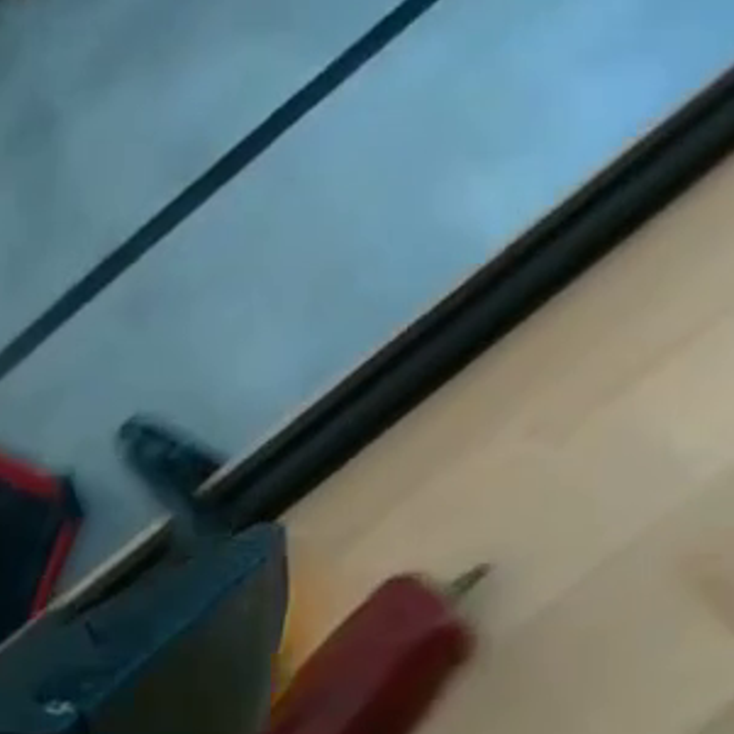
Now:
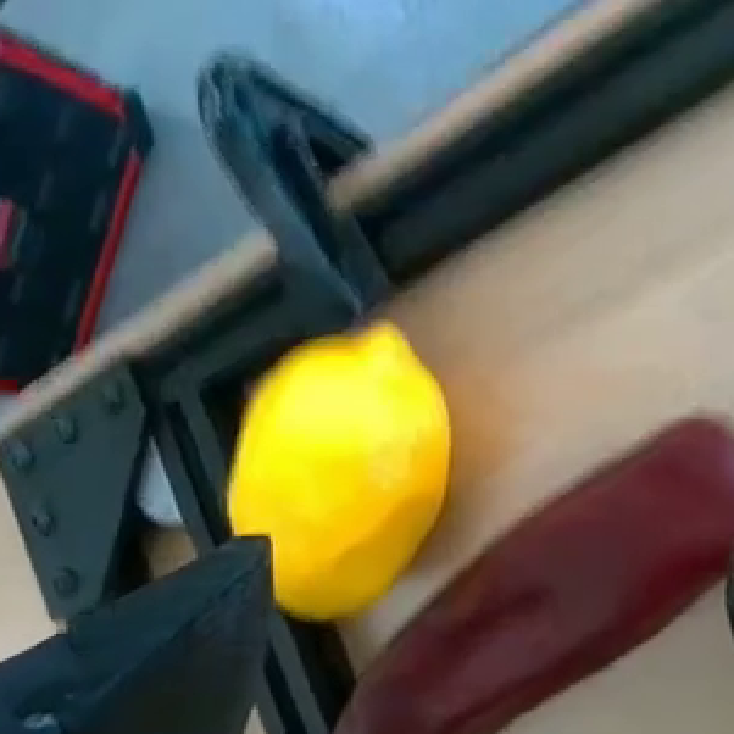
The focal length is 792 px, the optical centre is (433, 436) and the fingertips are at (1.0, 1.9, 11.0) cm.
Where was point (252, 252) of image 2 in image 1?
[146, 534]
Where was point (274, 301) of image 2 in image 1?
[167, 556]
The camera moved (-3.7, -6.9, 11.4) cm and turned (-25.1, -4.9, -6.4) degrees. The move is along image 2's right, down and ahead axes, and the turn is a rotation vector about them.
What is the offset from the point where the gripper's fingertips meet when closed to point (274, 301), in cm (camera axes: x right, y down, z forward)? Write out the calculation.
Match in image 1: (167, 556)
Lens distortion: small
Without the rotation = (167, 556) rotated by (25.1, 4.9, 6.4) degrees = (241, 176)
Disparity in y = 176 − 301 = -125 px
Pixels from centre = 176 − 436 = -260 px
Depth = (focal length × move down − pixels from centre × move ahead) ÷ disparity = (792 × (-6.9) − (-260) × 11.4) ÷ (-125) = (-5464.8 − (-2964)) ÷ (-125) = -2500.8 ÷ (-125) = 20.0 cm
Right of the camera = (x − centre x) × depth ÷ focal length = (274 − 433) × 20.0 ÷ 792 = -4.0 cm
Down from the camera = (y − centre y) × depth ÷ focal length = (301 − 436) × 20.0 ÷ 792 = -3.4 cm
Offset = (right, down, depth) − fingertips = (-4.0, -3.4, 20.0) − (1.0, 1.9, 11.0) = (-5.0, -5.3, 9.0) cm
Is that point where the fingertips would close? no
